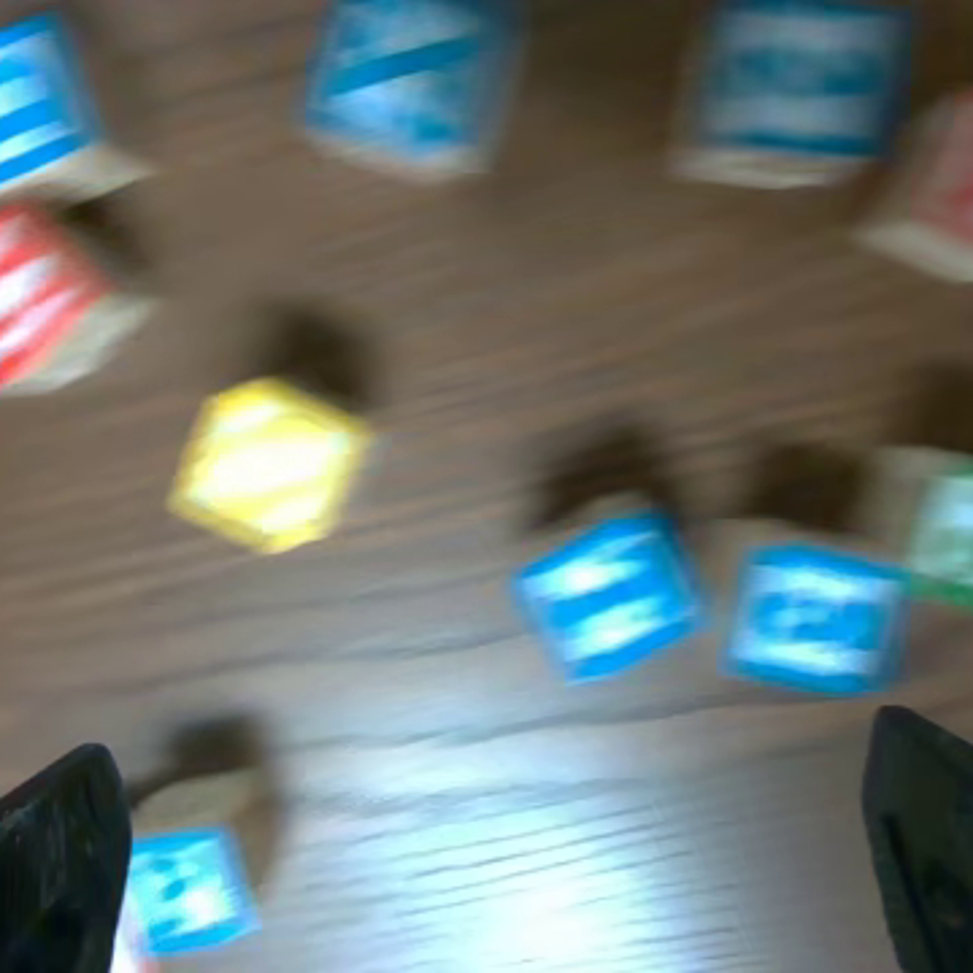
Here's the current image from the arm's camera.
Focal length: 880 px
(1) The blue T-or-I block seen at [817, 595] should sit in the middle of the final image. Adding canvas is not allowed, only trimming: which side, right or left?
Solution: left
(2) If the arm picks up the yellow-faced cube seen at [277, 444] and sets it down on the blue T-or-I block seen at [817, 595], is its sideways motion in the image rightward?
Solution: yes
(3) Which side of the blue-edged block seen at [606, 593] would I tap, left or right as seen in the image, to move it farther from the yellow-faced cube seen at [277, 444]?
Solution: left
